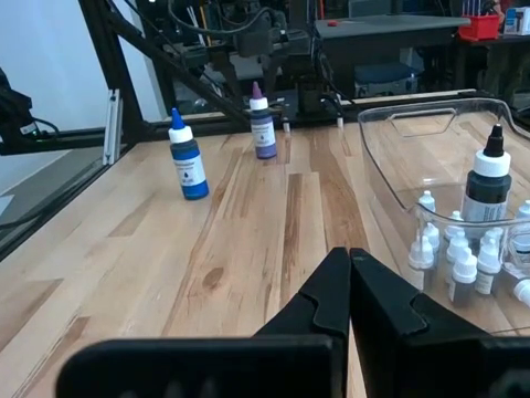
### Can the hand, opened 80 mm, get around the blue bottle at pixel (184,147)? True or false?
True

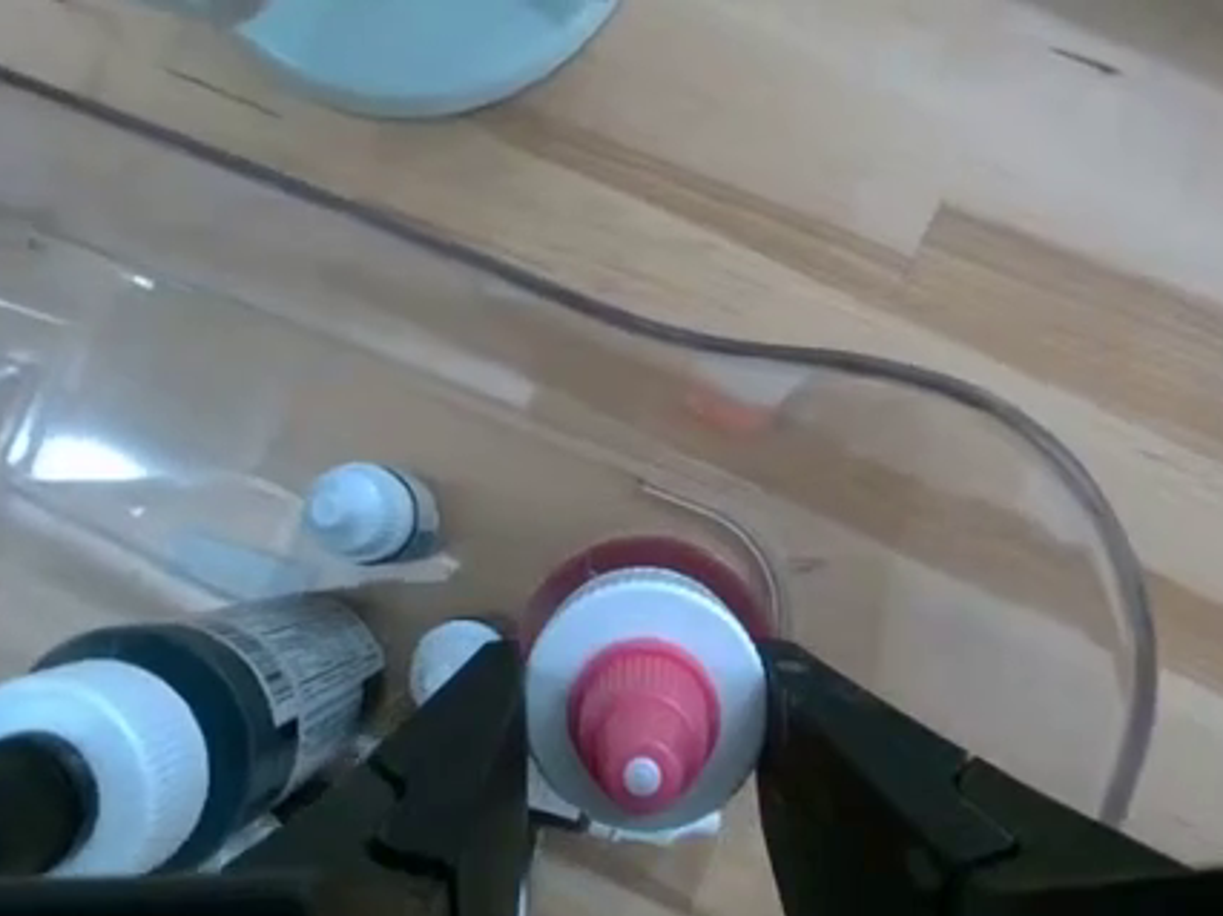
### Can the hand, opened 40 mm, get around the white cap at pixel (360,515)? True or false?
True

